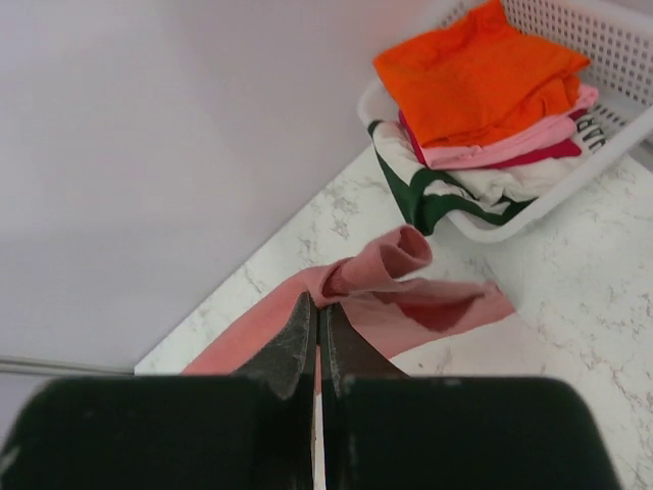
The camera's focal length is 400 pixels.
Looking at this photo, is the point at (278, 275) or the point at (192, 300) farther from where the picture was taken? point at (192, 300)
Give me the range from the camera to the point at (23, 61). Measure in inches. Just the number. 18.9
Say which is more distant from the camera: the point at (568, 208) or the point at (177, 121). point at (177, 121)
